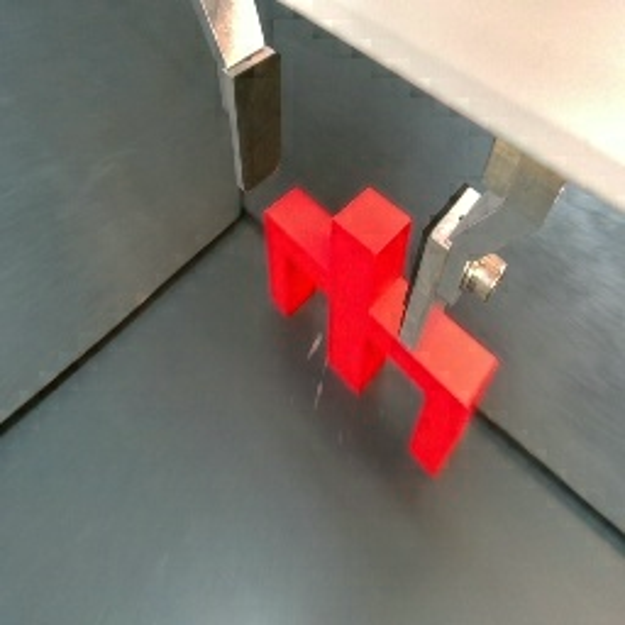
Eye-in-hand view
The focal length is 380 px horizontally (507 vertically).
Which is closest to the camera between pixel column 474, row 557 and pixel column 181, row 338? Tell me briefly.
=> Pixel column 474, row 557, it seems.
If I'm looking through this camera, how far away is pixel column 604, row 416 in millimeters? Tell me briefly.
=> About 218 millimeters.
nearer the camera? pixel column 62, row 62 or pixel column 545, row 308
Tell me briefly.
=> Pixel column 545, row 308 sits closer.
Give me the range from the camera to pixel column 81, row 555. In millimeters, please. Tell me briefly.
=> Close to 219 millimeters.
